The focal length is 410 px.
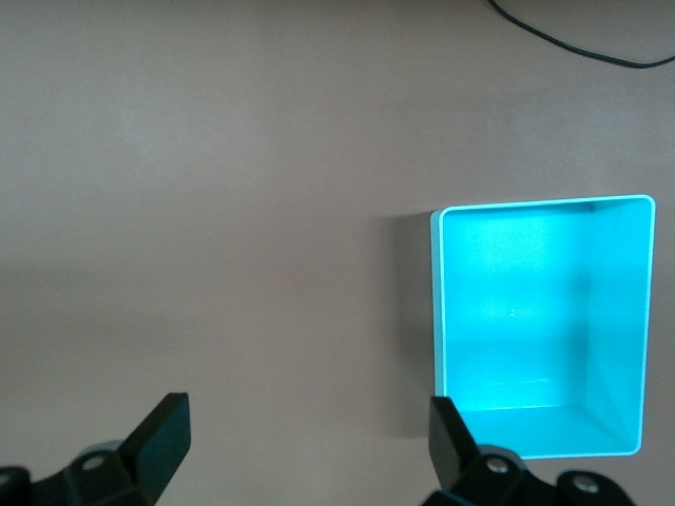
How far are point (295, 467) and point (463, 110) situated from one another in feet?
1.861

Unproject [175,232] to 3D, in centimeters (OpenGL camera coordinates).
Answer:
(-22.7, 3.1, -56.1)

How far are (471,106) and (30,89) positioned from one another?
0.581 metres

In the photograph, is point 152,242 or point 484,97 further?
point 152,242

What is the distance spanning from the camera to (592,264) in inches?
21.94

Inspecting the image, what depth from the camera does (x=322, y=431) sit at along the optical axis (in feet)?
1.988

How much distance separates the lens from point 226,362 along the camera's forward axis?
590mm

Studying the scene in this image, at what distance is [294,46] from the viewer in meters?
0.521

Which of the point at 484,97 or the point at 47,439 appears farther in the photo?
the point at 47,439

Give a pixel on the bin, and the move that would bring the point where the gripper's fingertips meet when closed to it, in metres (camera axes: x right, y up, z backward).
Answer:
(526, 317), offset (0.274, -0.029, -0.408)

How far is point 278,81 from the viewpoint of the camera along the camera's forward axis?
1.732 ft

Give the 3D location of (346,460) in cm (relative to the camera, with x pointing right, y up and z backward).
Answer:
(1.0, -31.0, -61.3)

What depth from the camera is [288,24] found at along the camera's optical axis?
0.516 meters

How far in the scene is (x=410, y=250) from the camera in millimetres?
561

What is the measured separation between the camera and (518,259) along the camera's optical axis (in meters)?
0.559

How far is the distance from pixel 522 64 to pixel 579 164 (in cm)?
15.2

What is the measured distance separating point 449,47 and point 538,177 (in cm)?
20.6

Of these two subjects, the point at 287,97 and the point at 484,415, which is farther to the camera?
the point at 484,415
